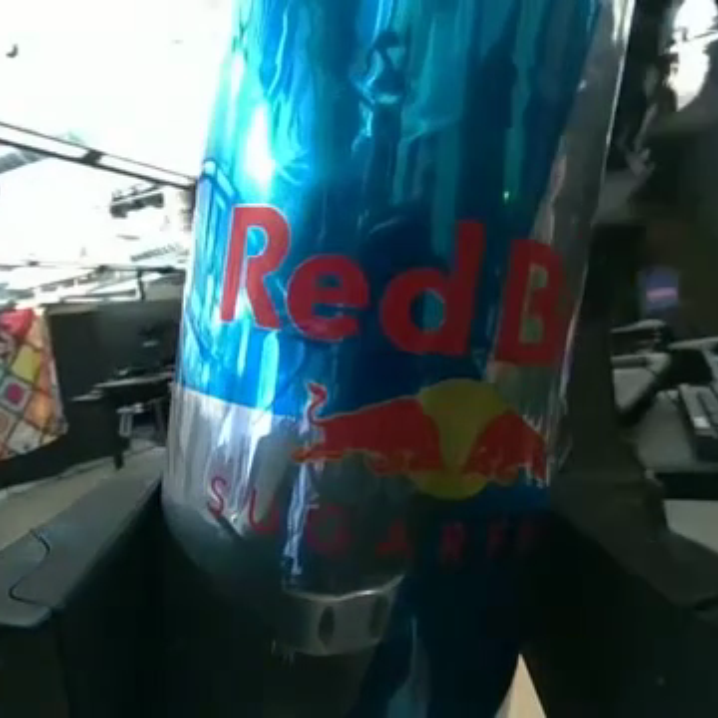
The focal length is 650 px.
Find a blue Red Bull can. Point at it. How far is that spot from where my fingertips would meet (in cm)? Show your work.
Where the fingertips would meet: at (328, 478), depth: about 11.0 cm
Blue Red Bull can: at (397, 186), depth: about 6.6 cm
Ahead = object depth - fingertip depth = 6.6 - 11.0 = -4.4 cm
Right of the fingertips: about 0.3 cm
Down from the fingertips: about -3.7 cm
Total distance = sqrt(ahead^2 + right^2 + down^2) = sqrt((-4.4)^2 + 0.3^2 + (-3.7)^2) = 5.8 cm
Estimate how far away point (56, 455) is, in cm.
497.4
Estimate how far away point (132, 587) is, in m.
0.077
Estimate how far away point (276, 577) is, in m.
0.071
